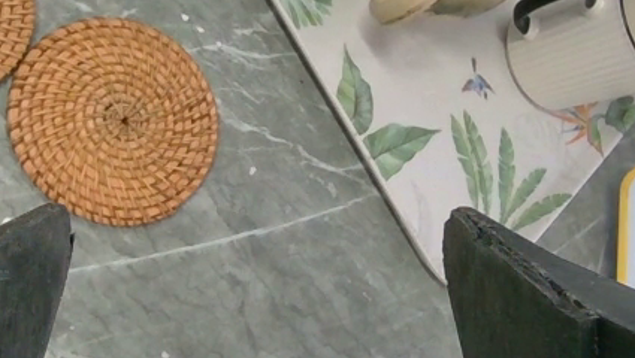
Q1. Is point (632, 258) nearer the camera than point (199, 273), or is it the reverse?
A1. Point (199, 273).

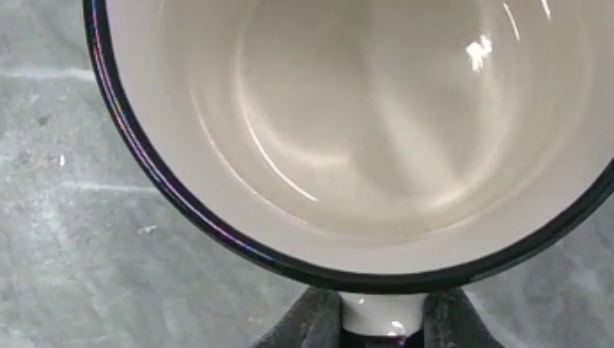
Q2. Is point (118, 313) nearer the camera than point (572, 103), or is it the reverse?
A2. Point (572, 103).

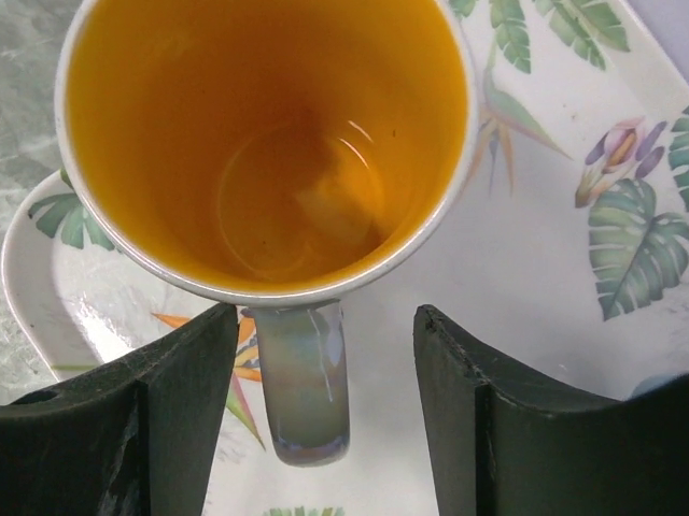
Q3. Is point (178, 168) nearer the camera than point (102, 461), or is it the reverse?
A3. Point (102, 461).

